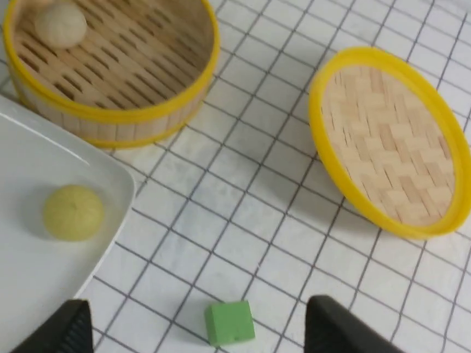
If you sort the green cube seen at [228, 315] and the pale beige-grey steamed bun by negative x ascending, which is at index 0, the pale beige-grey steamed bun or the green cube seen at [228, 315]?
=> The green cube
After releasing the pale beige-grey steamed bun, which way in the camera image should the wrist move to get to the green cube seen at [228, 315], right or left?
=> Right
Using top-left origin pixel coordinates, which of the green cube seen at [228, 315] or the pale beige-grey steamed bun has the maximum vertical coordinate?
=> The green cube
With y growing downward, would a filter keeping objects whose y is greater than the y of the pale beige-grey steamed bun keep the green cube seen at [228, 315]?
=> Yes
